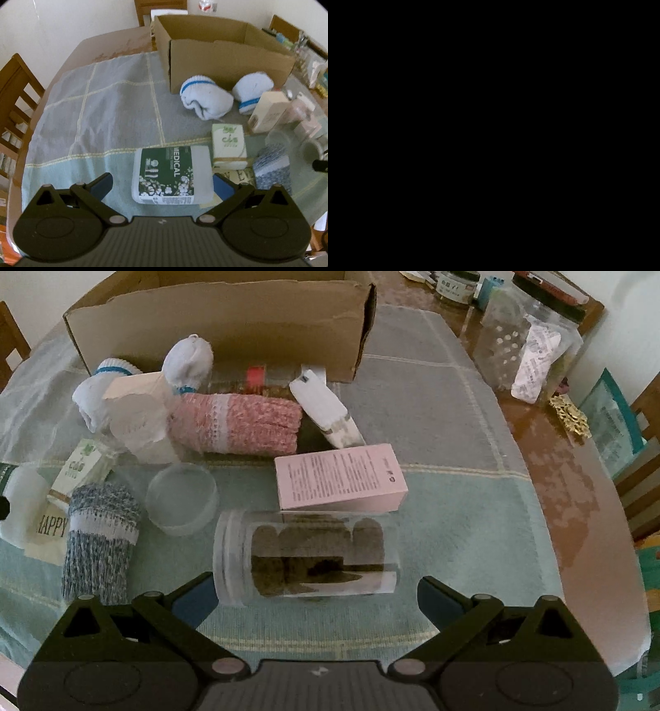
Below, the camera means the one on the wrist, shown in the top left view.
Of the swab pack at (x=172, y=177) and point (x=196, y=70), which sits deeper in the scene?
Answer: point (x=196, y=70)
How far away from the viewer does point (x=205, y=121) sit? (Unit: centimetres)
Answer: ~23.9 centimetres
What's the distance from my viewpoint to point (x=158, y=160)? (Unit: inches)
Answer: ~6.4 inches
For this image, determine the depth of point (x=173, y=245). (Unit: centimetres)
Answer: ~4.5 centimetres
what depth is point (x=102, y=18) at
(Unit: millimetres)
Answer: ~840 millimetres
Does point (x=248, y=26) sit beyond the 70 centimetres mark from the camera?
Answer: no
